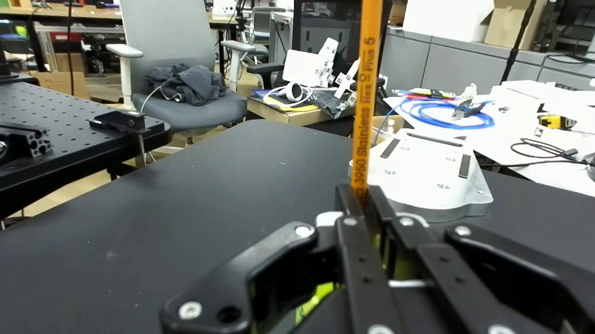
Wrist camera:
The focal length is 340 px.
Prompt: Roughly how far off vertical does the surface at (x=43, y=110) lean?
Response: 89°.

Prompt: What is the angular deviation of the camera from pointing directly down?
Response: 63°.

